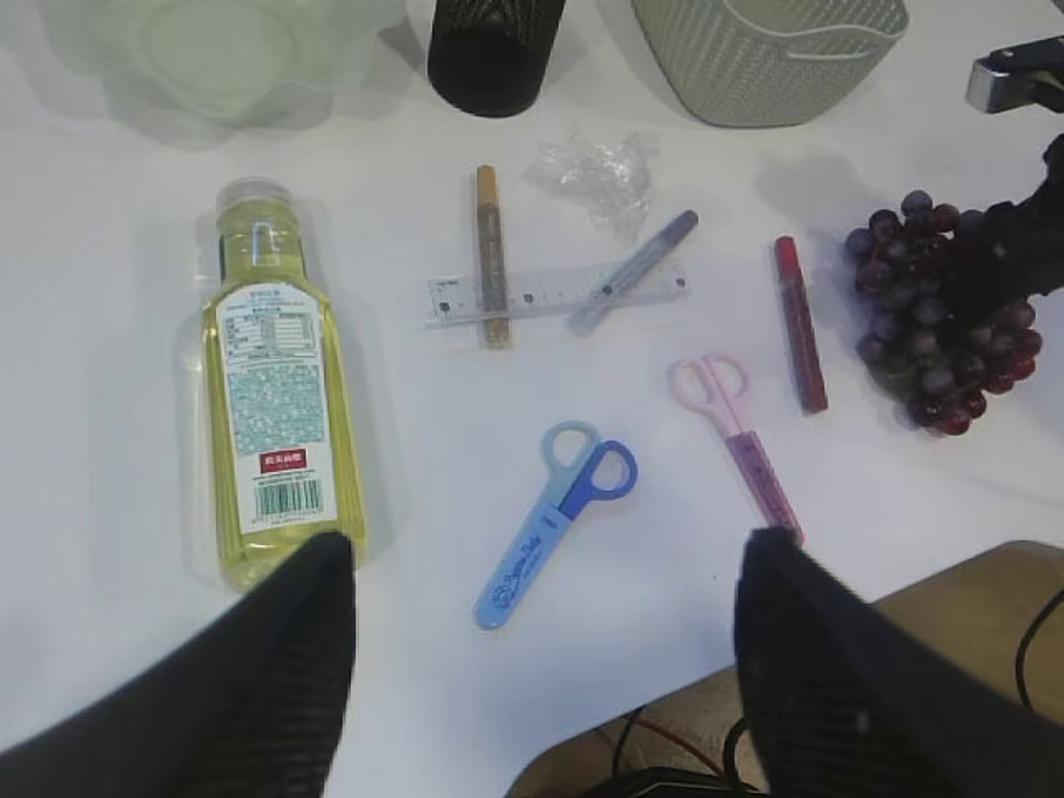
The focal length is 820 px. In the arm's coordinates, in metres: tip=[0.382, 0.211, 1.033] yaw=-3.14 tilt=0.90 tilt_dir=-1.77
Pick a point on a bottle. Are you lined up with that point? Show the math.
Bottle: pixel (283, 444)
Where the gripper would land, going straight down: (381, 746)
Gap right in the picture ≈ -0.057 m
Gap up in the picture ≈ 0.108 m
Picture right, in the arm's axes = (cos(yaw), sin(yaw)) = (cos(-3.14), sin(-3.14)) = (-1.000, -0.002)
Picture up, in the arm's axes = (-sin(yaw), cos(yaw)) = (0.002, -1.000)
Move = gap right · picture right + gap up · picture up = -0.057 · (-1.000, -0.002) + 0.108 · (0.002, -1.000) = (0.057, -0.108) m
Goal = tip + move = (0.382, 0.211) + (0.057, -0.108) = (0.439, 0.103) m
Length of the move = √(0.057² + (-0.108)²) = 0.122 m
Lined up (within 0.02 m)? 0.122 ≥ 0.02, so no
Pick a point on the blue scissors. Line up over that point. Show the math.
Blue scissors: pixel (571, 489)
Where the gripper would land, going straight down: (381, 746)
Gap right in the picture ≈ 0.084 m
Gap up in the picture ≈ 0.123 m
Picture right, in the arm's axes = (cos(yaw), sin(yaw)) = (cos(-3.14), sin(-3.14)) = (-1.000, -0.002)
Picture up, in the arm's axes = (-sin(yaw), cos(yaw)) = (0.002, -1.000)
Move = gap right · picture right + gap up · picture up = 0.084 · (-1.000, -0.002) + 0.123 · (0.002, -1.000) = (-0.084, -0.123) m
Goal = tip + move = (0.382, 0.211) + (-0.084, -0.123) = (0.298, 0.088) m
Length of the move = √((-0.084)² + (-0.123)²) = 0.149 m
Lined up already (within 0.02 m)? 0.149 ≥ 0.02, so no
